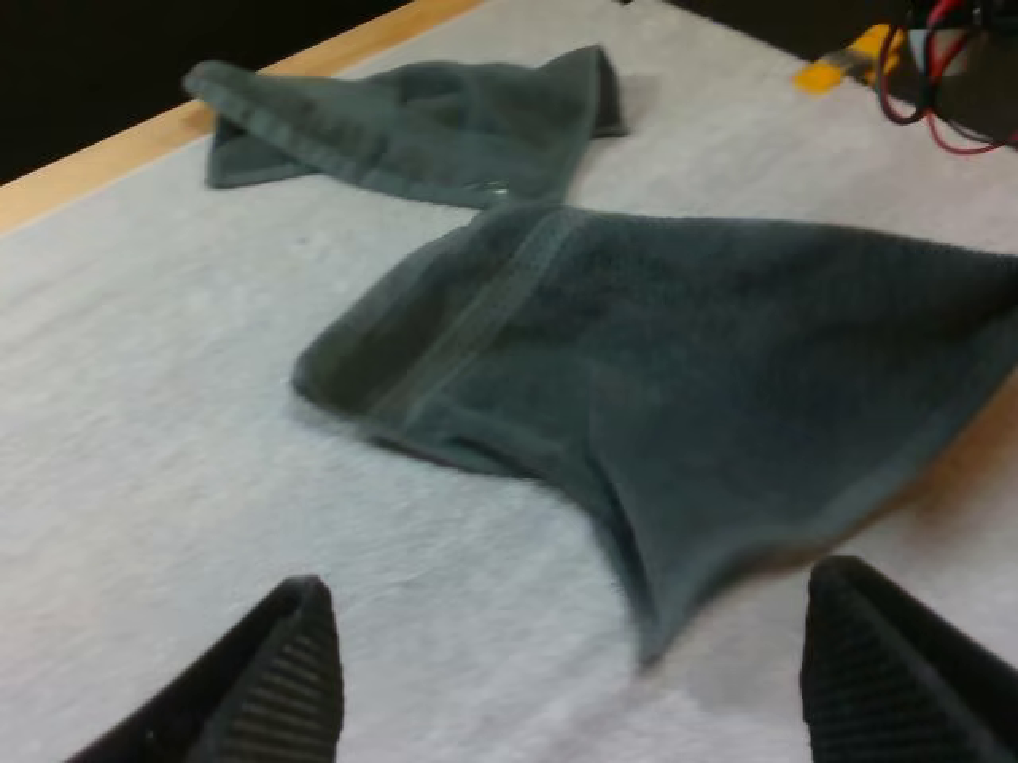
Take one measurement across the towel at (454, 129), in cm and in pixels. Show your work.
Real size ≈ 28.6 cm
Edges: (214, 140), (622, 123)
Size in pixels = √((622 − 214)² + (140 − 123)²) = 408 px
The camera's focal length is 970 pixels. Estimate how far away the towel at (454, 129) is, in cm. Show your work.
Distance from the camera = focal length × real size ÷ size in pixels = 970 × 28.6 ÷ 408 = 68.0 cm
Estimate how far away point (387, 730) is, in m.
0.41
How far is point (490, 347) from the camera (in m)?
0.52
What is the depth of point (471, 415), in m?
0.50
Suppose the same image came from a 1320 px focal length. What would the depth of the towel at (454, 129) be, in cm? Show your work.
Distance from the camera = focal length × real size ÷ size in pixels = 1320 × 28.6 ÷ 408 = 92.5 cm
